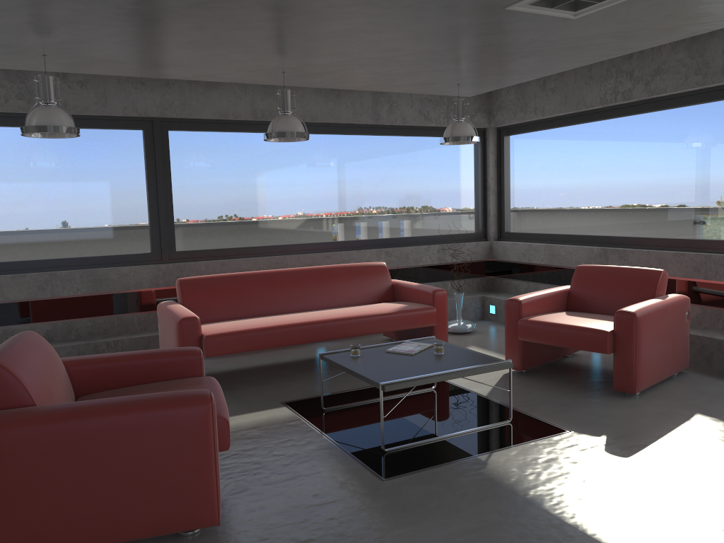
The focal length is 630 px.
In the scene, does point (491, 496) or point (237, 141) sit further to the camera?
point (237, 141)

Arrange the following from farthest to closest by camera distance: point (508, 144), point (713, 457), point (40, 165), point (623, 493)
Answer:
point (508, 144)
point (40, 165)
point (713, 457)
point (623, 493)

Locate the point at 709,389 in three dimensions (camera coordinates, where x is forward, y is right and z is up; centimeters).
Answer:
(486, 269, -92)

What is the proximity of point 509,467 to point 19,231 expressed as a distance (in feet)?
16.4

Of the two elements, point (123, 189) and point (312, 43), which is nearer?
point (312, 43)

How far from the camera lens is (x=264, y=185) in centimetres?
704

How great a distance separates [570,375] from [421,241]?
10.2 feet

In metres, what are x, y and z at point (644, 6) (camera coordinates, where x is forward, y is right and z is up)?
(3.75, 1.69, 1.59)

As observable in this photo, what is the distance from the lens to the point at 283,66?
504 centimetres

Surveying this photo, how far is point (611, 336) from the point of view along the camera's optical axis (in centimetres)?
475

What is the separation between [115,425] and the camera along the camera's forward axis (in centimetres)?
274

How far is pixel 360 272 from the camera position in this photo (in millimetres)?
6621

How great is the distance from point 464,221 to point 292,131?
3763 millimetres

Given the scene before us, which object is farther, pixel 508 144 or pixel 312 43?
pixel 508 144

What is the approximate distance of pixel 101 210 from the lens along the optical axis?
6.29m

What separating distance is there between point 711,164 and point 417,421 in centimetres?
376

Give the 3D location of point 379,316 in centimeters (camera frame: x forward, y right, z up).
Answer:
(574, 16, -41)

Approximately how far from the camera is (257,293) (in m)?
6.06

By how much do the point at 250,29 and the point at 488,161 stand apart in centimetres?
494

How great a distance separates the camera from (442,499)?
3212 millimetres

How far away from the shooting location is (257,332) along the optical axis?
5.21 m

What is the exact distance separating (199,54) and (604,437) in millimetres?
3835

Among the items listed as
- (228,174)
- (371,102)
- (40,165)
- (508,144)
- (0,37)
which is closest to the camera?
(0,37)
